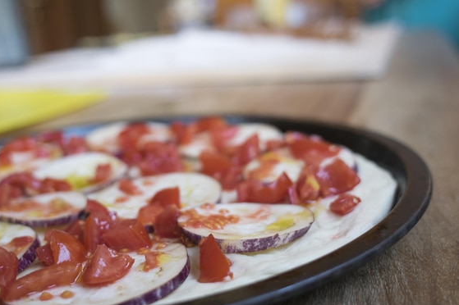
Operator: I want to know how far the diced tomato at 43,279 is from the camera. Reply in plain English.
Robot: It's roughly 28.1 cm from the lens.
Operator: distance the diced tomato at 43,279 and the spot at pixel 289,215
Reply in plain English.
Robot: They're about 10.3 cm apart.
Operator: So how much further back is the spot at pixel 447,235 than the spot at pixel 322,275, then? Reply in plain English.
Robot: Depth difference is 7.9 cm.
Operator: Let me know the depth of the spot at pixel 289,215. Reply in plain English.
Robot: Around 32.3 cm.
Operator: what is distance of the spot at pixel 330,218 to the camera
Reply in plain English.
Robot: That's 33.4 cm.
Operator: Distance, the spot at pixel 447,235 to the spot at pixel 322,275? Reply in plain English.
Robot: roughly 10.2 cm
